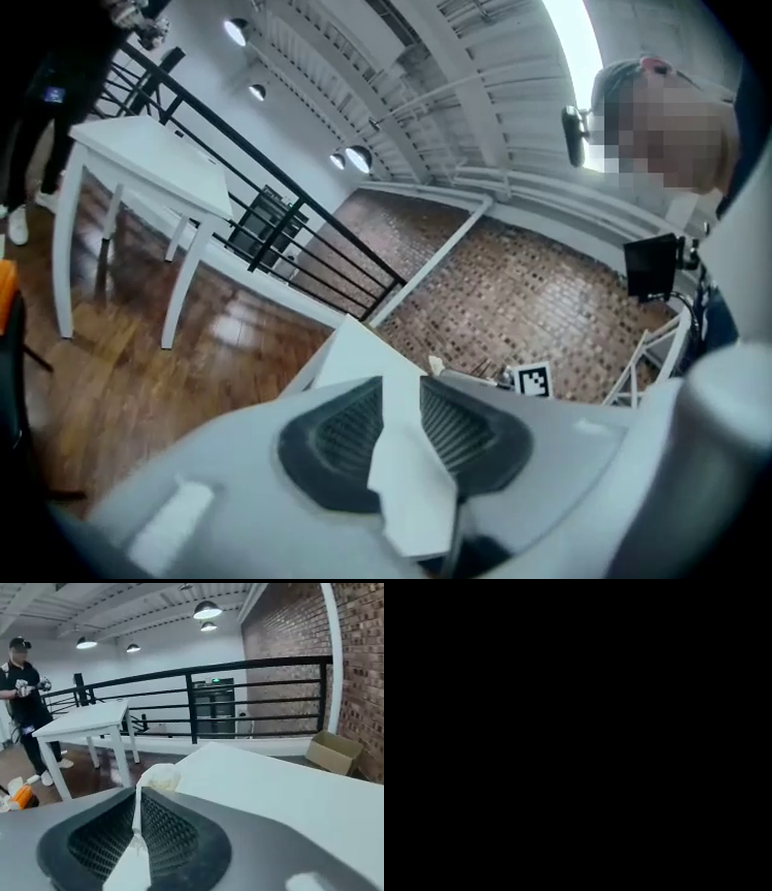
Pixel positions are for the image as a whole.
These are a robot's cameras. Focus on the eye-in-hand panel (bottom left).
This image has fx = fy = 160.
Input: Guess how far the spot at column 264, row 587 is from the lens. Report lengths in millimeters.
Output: 2072 mm
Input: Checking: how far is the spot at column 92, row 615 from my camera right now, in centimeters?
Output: 223.7 cm
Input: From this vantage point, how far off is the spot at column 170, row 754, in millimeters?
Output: 1812 mm
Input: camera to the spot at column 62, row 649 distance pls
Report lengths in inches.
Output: 109.5 in
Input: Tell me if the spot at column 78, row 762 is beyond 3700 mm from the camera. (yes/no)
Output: No
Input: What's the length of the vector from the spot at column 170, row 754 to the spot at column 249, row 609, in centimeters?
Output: 398.2 cm
